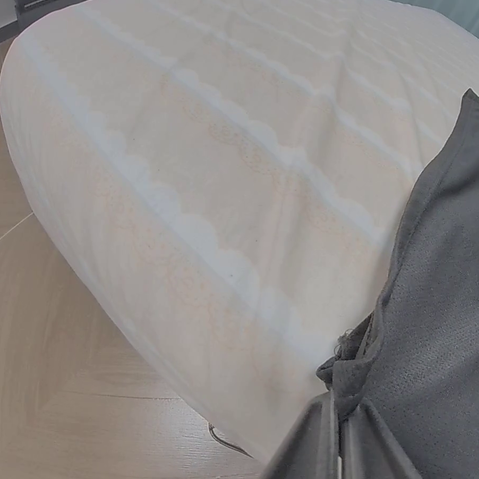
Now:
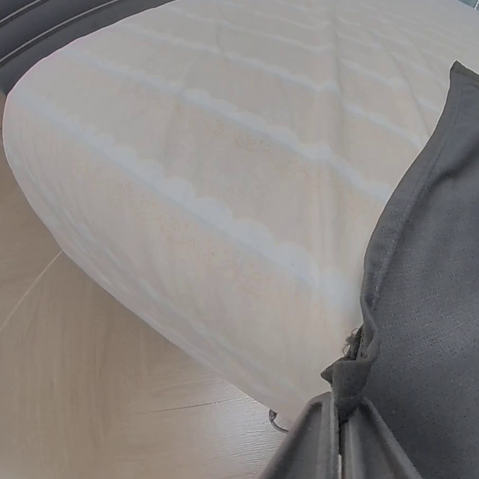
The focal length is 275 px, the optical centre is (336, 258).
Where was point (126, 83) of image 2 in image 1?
[122, 50]
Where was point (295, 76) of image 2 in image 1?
[294, 76]
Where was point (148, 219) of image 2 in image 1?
[96, 194]
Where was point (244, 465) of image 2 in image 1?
[174, 469]
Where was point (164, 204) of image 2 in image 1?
[116, 181]
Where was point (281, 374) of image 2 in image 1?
[200, 394]
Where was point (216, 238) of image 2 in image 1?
[157, 229]
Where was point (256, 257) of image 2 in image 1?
[194, 259]
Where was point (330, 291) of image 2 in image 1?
[267, 314]
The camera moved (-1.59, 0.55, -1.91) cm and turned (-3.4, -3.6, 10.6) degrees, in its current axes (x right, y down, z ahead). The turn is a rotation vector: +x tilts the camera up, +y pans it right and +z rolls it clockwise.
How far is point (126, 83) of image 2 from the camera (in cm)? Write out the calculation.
In image 1: (122, 50)
Lens distortion: too large to triangulate
Estimated depth ≈ 18.6 cm
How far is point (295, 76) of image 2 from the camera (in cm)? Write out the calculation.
In image 1: (294, 76)
Lens distortion: too large to triangulate
Estimated depth ≈ 22.7 cm
